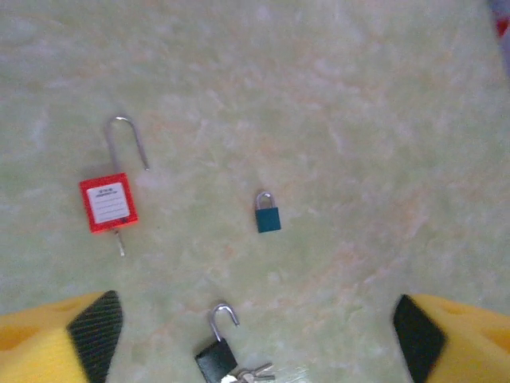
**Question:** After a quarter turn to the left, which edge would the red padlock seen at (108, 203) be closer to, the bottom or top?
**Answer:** bottom

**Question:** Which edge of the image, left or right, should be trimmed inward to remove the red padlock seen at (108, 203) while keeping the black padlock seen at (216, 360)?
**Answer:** left

